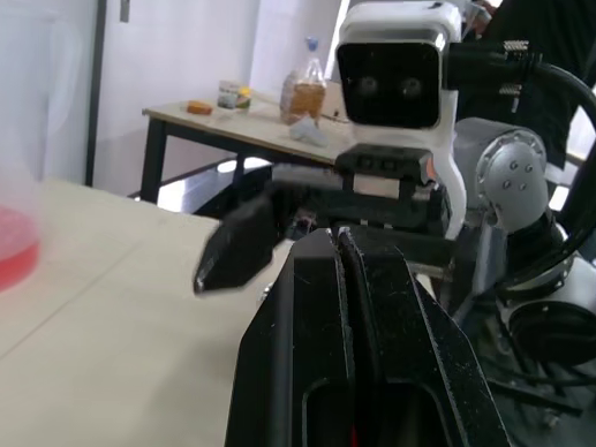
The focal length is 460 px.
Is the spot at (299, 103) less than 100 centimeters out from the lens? no
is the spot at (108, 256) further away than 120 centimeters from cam no
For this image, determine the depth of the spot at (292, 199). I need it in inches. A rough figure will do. About 8 inches from the camera.
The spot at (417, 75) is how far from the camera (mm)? I'd say 169 millimeters.
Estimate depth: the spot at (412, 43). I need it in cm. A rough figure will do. The camera is 16 centimeters from the spot at (412, 43).
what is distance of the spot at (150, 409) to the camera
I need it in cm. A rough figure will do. 34 centimeters or so.
